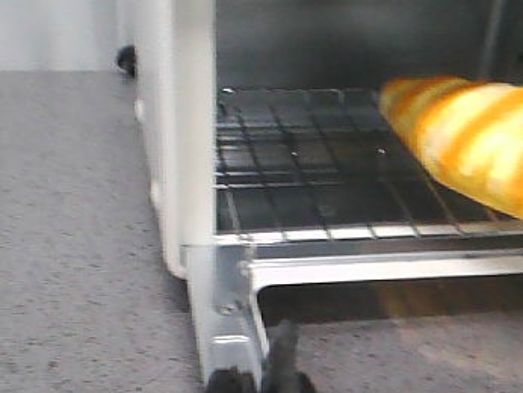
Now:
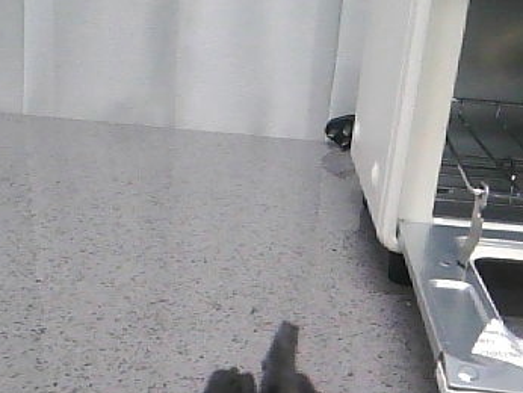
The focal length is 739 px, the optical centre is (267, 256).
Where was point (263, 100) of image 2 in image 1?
[43, 31]
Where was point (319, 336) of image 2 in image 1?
[113, 389]
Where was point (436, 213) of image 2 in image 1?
[218, 230]
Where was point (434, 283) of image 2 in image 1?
[215, 340]
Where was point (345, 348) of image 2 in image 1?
out of view
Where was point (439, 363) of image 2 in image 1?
out of view
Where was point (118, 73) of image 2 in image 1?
out of view
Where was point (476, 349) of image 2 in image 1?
out of view
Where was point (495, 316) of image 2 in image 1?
hidden
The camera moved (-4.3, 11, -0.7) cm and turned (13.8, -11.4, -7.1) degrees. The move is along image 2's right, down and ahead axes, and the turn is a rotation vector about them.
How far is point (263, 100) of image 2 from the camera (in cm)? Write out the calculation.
Same point in image 1: (43, 31)
Lens distortion: small
Without the rotation = (43, 31) rotated by (-13.8, 11.4, 7.1) degrees = (219, 205)
Parallax in y = 205 − 100 = 105 px
Pixels from centre = 205 − 256 = -51 px
Depth = (focal length × move down − pixels from centre × move ahead) ÷ parallax = (739 × 11 − (-51) × (-0.7)) ÷ 105 = (8129 − 35.7) ÷ 105 = 8093.3 ÷ 105 = 77.1 cm
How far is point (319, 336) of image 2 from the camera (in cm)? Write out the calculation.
Same point in image 1: (113, 389)
Lens distortion: small
Without the rotation = (113, 389) rotated by (-13.8, 11.4, 7.1) degrees = (230, 567)
Parallax in y = 567 − 336 = 231 px
Pixels from centre = 567 − 256 = 311 px
Depth = (focal length × move down − pixels from centre × move ahead) ÷ parallax = (739 × 11 − 311 × (-0.7)) ÷ 231 = (8129 − (-217.7)) ÷ 231 = 8346.7 ÷ 231 = 36.1 cm
